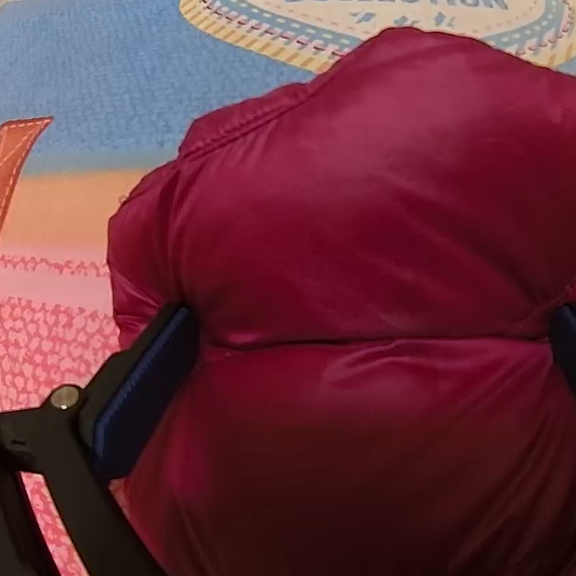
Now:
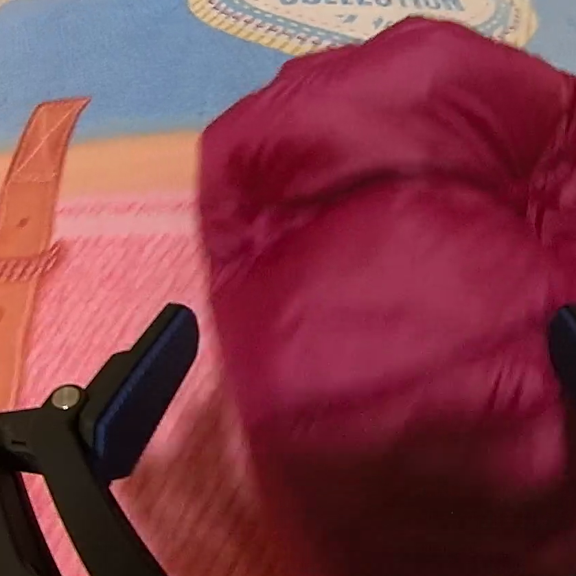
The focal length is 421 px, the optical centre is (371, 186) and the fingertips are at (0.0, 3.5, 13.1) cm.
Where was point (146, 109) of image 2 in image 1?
[107, 134]
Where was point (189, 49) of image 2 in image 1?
[171, 57]
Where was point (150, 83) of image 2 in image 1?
[119, 100]
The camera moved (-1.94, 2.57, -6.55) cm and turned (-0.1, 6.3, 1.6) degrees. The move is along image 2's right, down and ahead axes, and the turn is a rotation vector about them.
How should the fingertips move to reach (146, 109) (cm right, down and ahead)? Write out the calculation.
In image 1: (107, 134)
Lens distortion: too large to triangulate
Depth by eye: about 24.3 cm
Right of the camera: about -14.6 cm
Down from the camera: about -5.0 cm
Offset = (right, down, depth) - fingertips = (-14.6, -5.0, 24.3) - (0.0, 3.5, 13.1) = (-14.6, -8.5, 11.2) cm
Is that point where the fingertips would close? no
